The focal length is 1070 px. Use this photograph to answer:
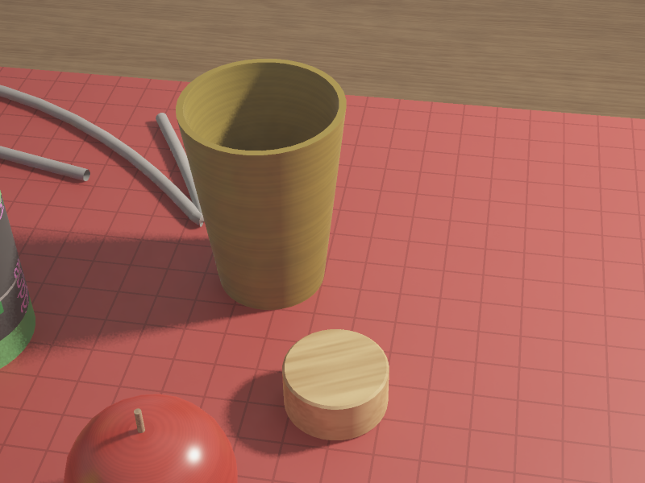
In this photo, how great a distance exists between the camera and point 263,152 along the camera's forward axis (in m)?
0.420

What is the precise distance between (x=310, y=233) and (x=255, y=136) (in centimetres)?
5.8

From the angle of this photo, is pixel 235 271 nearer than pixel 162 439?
No

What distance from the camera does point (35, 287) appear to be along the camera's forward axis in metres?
0.505

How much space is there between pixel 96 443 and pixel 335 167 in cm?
15.7

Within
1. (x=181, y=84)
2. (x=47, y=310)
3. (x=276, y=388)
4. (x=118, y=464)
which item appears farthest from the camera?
(x=181, y=84)

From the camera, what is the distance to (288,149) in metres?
0.421

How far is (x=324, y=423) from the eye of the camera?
0.427 m

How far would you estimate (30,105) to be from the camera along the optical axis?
0.615m

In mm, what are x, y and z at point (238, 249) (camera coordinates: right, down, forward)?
(-37, 4, 464)

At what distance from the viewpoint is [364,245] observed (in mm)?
524

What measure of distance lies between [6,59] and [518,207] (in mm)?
1887

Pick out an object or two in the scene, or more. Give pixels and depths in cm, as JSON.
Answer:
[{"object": "cup", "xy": [269, 188], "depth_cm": 43.3}]

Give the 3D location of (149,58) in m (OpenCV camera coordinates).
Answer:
(-0.361, -0.383, 2.227)

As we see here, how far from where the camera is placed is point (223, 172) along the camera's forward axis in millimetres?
430

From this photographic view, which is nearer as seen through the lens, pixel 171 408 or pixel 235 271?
pixel 171 408

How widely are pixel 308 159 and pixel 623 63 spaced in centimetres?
189.0

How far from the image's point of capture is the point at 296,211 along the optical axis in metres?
0.447
